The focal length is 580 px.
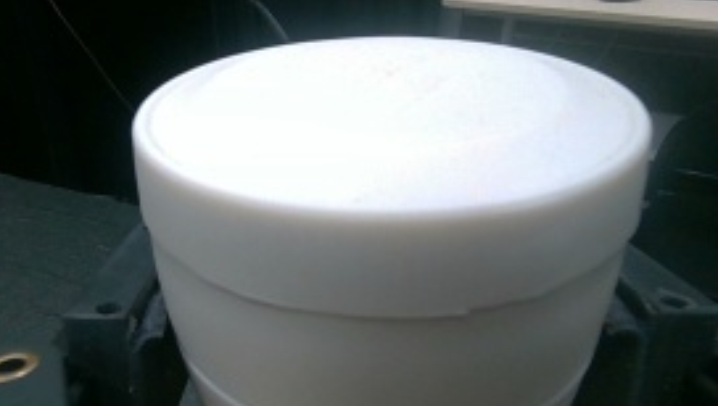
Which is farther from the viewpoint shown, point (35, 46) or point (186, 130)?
point (35, 46)

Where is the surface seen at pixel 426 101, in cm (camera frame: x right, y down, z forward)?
(0.8, -1.2, 6.8)

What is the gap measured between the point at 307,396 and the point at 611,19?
1801 millimetres

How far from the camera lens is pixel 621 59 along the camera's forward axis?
208.4cm

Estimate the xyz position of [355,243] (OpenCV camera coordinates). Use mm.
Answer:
(0, 4, 51)

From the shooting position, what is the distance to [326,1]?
2.472 meters

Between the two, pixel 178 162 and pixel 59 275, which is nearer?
pixel 178 162

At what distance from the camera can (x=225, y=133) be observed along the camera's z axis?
0.060 m

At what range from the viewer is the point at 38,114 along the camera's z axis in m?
1.265

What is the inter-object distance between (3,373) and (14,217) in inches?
10.71

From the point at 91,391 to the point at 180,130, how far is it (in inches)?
1.42

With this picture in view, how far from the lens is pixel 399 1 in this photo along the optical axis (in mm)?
2435

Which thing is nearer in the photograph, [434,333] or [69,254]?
[434,333]

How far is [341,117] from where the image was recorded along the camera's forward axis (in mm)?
64

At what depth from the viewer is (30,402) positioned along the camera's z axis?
59 mm

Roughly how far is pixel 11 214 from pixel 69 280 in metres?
0.078

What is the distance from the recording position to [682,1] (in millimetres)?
1753

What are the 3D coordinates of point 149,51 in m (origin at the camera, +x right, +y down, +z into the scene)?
(-0.524, -0.379, 1.391)

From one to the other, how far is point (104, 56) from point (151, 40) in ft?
0.401

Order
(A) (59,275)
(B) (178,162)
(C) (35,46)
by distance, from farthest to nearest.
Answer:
(C) (35,46) > (A) (59,275) > (B) (178,162)

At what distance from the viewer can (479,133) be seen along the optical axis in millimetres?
62

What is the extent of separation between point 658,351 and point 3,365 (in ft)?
0.266

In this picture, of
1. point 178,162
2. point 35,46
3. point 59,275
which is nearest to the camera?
point 178,162
